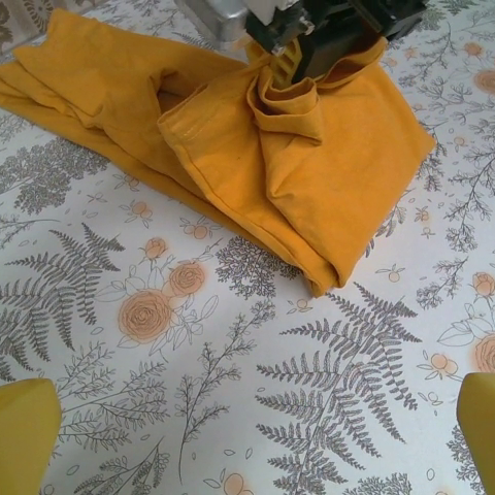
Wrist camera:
Q1. Operator question: how far should I jog the arm left/right and up/down to center on the orange cloth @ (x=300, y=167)?
Options: 3cm left and 0cm up | 3cm right and 0cm up
A1. 3cm right and 0cm up

Q2. The orange cloth — how far ahead of the fingertips along the approach axis?
Options: 12cm | 20cm
A2. 20cm

